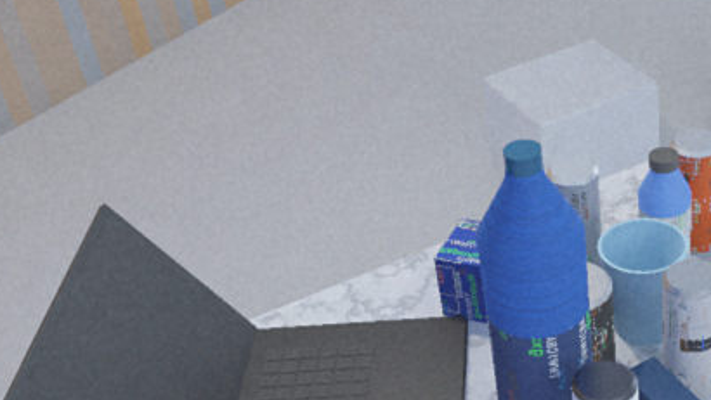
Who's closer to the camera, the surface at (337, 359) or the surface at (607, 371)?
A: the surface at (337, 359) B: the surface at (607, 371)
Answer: B
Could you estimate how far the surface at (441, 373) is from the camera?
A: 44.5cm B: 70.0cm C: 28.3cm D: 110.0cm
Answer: D
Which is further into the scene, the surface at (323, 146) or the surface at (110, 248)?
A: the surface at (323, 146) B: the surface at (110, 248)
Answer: A
